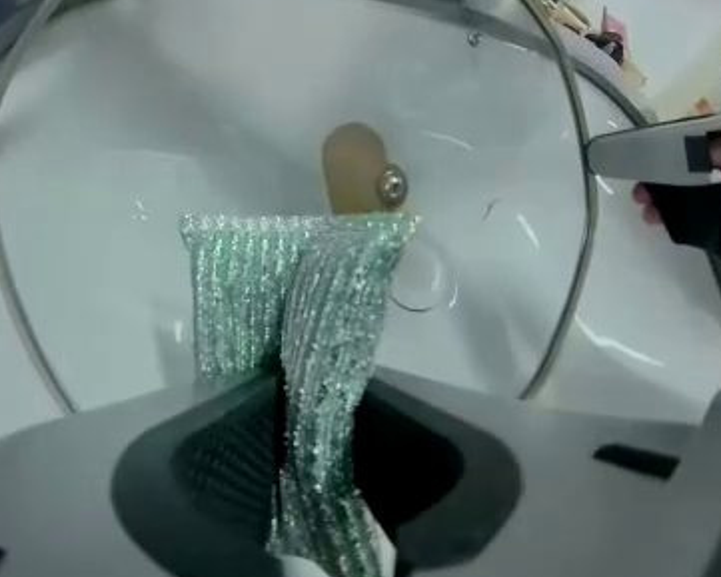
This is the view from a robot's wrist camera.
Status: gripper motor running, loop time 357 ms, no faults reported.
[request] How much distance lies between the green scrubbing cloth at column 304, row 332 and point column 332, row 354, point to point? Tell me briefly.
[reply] Close to 1.1 cm.
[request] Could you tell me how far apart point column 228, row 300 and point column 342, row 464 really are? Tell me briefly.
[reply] Best guess: 6.6 cm.
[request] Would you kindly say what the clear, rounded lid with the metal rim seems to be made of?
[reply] The lid seems to be made of clear glass.
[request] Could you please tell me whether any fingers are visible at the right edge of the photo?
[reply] Yes, they are.
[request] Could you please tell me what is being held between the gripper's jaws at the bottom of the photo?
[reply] A sparkly green scrubbing cloth.
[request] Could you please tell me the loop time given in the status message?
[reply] The loop time given is 357 ms.
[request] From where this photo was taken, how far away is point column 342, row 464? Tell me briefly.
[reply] About 9.8 cm from the camera.
